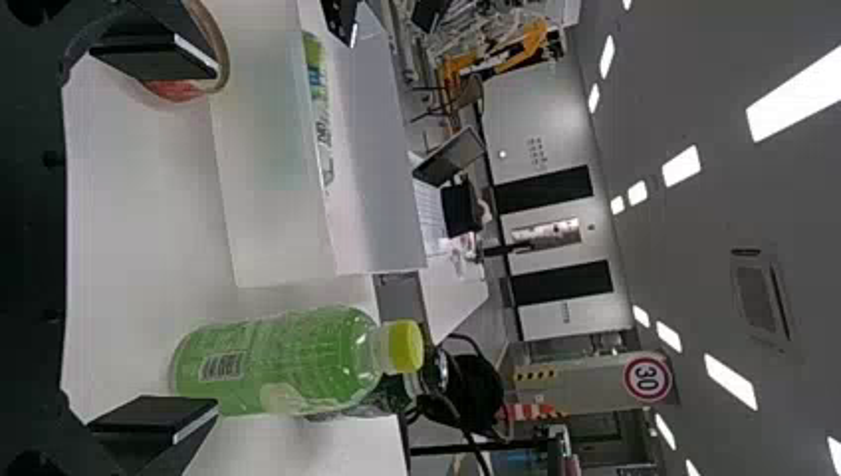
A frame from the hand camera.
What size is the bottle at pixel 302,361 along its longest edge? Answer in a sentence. I'd guess 152 millimeters.
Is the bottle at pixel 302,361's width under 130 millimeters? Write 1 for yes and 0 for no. 1
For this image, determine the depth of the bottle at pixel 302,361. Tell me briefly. Maybe 240 millimeters.
